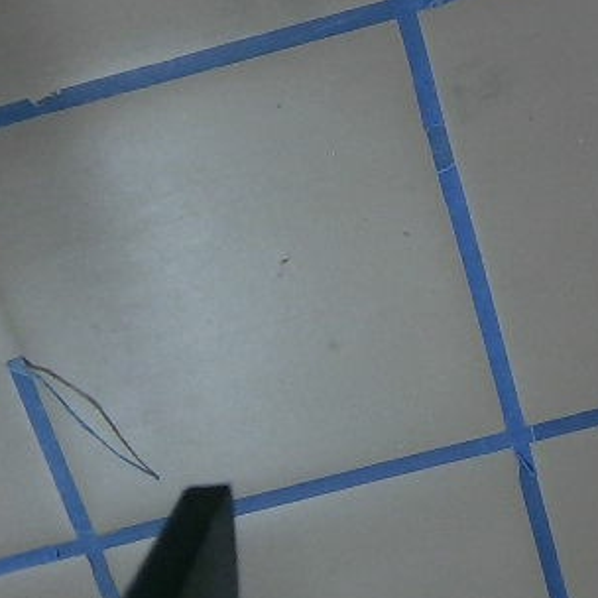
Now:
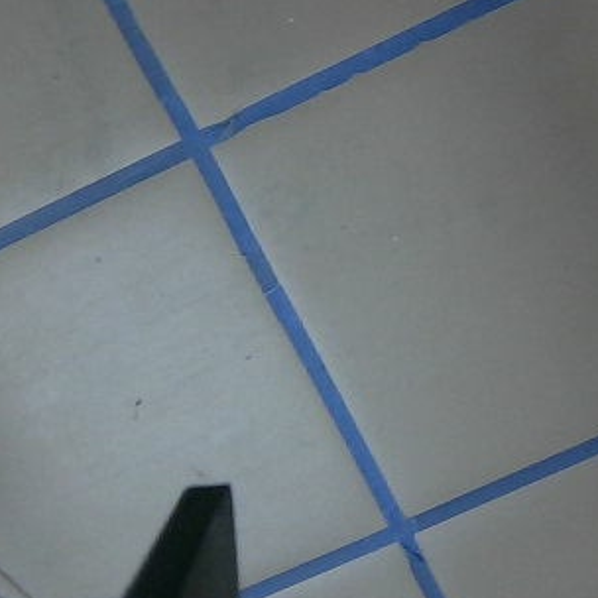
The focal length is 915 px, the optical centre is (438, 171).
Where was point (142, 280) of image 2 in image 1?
[318, 135]
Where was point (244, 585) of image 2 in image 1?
[348, 468]
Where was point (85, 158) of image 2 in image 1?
out of view
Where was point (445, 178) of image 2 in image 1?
out of view
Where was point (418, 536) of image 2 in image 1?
[533, 445]
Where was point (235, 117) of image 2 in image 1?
out of view
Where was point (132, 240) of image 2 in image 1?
[317, 93]
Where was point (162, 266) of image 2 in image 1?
[341, 125]
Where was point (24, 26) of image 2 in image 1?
out of view
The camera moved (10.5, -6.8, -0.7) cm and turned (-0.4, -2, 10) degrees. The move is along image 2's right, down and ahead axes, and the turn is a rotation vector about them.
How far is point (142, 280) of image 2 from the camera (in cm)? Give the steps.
Same point in image 1: (318, 135)
Lens distortion: small
Corrected for the turn = (318, 135) rotated by (0.4, 2, -10) degrees = (345, 147)
Shift in x = 345 - 142 = 203 px
Pixels from centre = 345 - 438 = -93 px
Depth = (focal length × move right - pixels from centre × move ahead) / shift = (915 × 10.5 - (-93) × (-0.7)) / 203 = (9607.5 - 65.1) / 203 = 9542.4 / 203 = 47.0 cm
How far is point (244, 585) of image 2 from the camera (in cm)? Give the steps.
Same point in image 1: (348, 468)
Lens distortion: small
Corrected for the turn = (348, 468) rotated by (0.4, 2, -10) degrees = (432, 469)
Shift in x = 432 - 244 = 188 px
Pixels from centre = 432 - 438 = -6 px
Depth = (focal length × move right - pixels from centre × move ahead) / shift = (915 × 10.5 - (-6) × (-0.7)) / 188 = (9607.5 - 4.2) / 188 = 9603.3 / 188 = 51.1 cm
